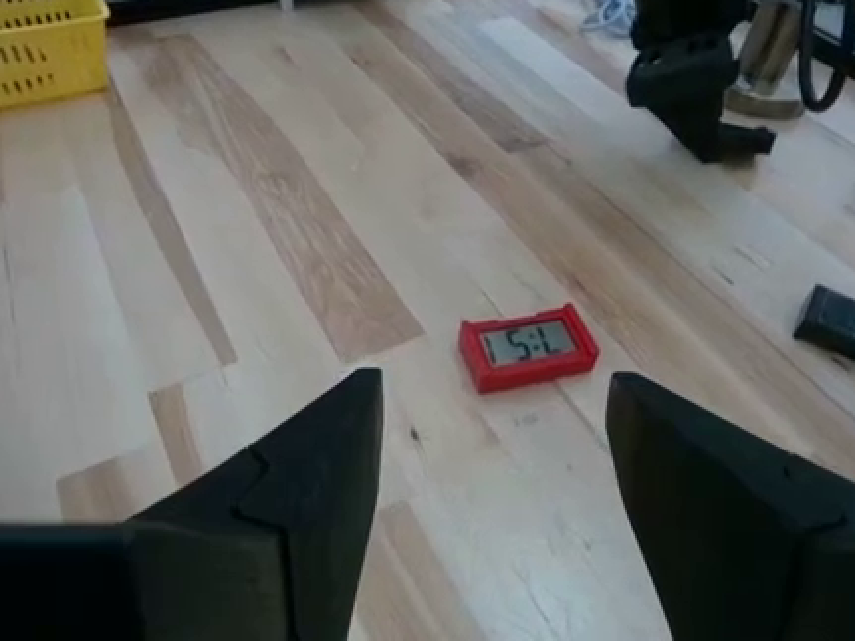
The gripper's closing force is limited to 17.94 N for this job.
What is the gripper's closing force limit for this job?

The closing force limit is 17.94 N.

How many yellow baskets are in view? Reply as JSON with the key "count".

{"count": 1}

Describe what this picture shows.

Two dark gripper fingers reach over a light wooden surface towards a small red digital clock, with a yellow basket at the upper left and black equipment at the upper right.

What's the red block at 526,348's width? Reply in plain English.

The red block at 526,348: about 0.035 m.

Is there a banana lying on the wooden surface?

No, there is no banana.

